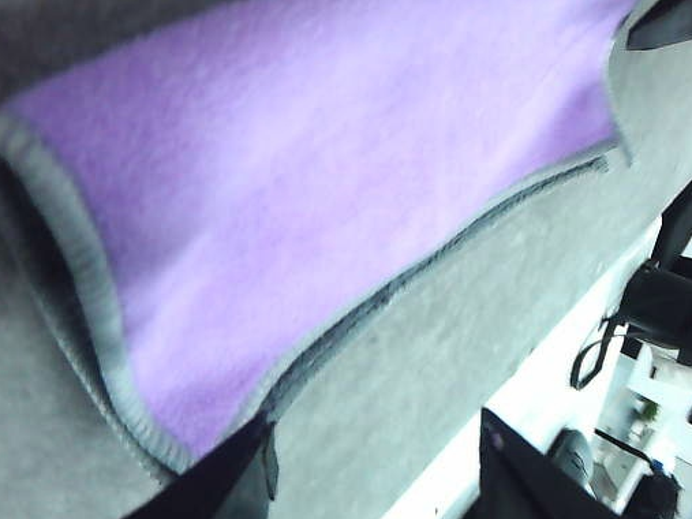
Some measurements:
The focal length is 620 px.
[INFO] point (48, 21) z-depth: 11 centimetres
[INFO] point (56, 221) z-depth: 10 centimetres
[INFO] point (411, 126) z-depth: 18 centimetres
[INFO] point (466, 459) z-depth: 41 centimetres
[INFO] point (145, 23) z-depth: 12 centimetres
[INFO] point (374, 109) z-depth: 17 centimetres
